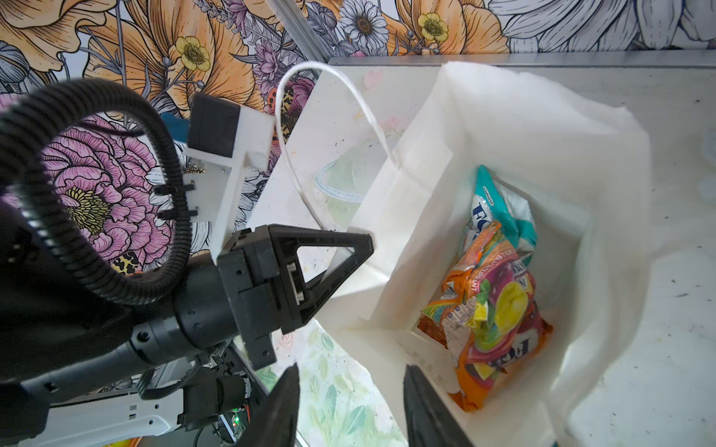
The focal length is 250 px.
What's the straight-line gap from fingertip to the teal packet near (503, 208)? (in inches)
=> 9.4 inches
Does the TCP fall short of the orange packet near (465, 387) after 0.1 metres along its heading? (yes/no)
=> no
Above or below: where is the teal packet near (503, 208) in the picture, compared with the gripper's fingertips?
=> above
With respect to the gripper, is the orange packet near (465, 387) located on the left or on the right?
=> right
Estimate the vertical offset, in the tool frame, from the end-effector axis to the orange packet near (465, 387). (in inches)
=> down 4.8 inches
